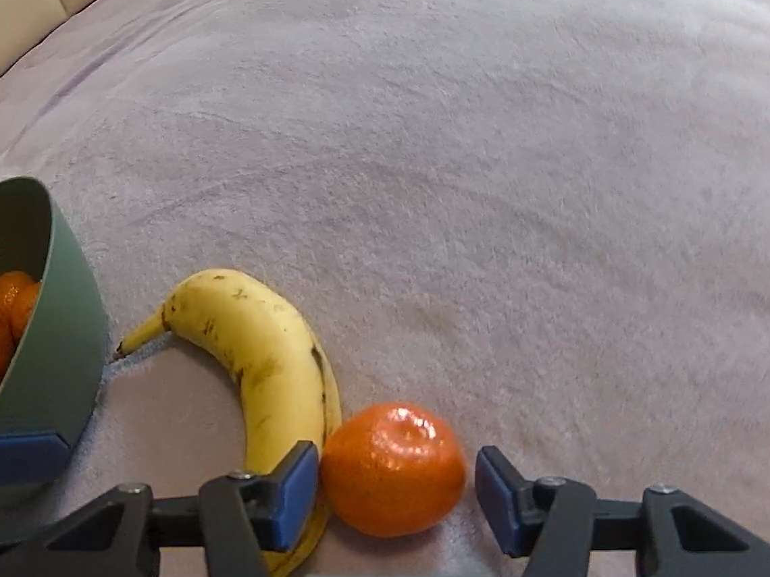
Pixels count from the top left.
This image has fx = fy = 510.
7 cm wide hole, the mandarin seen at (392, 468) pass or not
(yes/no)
yes
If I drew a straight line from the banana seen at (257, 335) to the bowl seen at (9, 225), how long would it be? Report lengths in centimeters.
Looks like 20.3 cm.
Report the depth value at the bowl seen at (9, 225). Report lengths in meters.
Around 0.237 m.
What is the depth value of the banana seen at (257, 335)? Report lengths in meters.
Close to 0.192 m.
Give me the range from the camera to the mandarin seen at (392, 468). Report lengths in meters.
Maybe 0.139 m.
